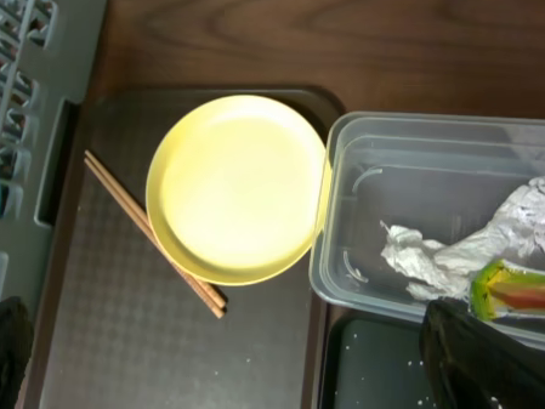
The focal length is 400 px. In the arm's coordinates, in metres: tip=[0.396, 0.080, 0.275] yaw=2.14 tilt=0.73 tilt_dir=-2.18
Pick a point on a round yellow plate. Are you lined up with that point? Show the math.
Round yellow plate: at (233, 182)
Where the gripper would land, going straight down: (321, 298)
Gap right in the image: about -0.082 m
Gap up in the image: about 0.111 m
Image right, in the arm's axes = (cos(yaw), sin(yaw)) = (cos(2.14), sin(2.14)) = (-0.539, 0.842)
Image up, in the arm's axes = (-sin(yaw), cos(yaw)) = (-0.842, -0.539)
Move = gap right * image right + gap up * image up = -0.082 * (-0.539, 0.842) + 0.111 * (-0.842, -0.539) = (-0.049, -0.129) m
Goal = tip + move = (0.396, 0.080) + (-0.049, -0.129) = (0.347, -0.049) m
Distance to move = sqrt((-0.049)^2 + (-0.129)^2) = 0.138 m
Lined up (within 0.02 m)? 0.138 >= 0.02, so no
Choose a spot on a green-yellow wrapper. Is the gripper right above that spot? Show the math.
Green-yellow wrapper: at (517, 291)
Where the gripper would land, going straight down: (321, 298)
Gap right in the image: about 0.140 m
Gap up in the image: about 0.008 m
Image right, in the arm's axes = (cos(yaw), sin(yaw)) = (cos(2.14), sin(2.14)) = (-0.539, 0.842)
Image up, in the arm's axes = (-sin(yaw), cos(yaw)) = (-0.842, -0.539)
Move = gap right * image right + gap up * image up = 0.140 * (-0.539, 0.842) + 0.008 * (-0.842, -0.539) = (-0.082, 0.114) m
Goal = tip + move = (0.396, 0.080) + (-0.082, 0.114) = (0.314, 0.194) m
Distance to move = sqrt((-0.082)^2 + 0.114^2) = 0.140 m
Lined up (within 0.02 m)? 0.140 >= 0.02, so no
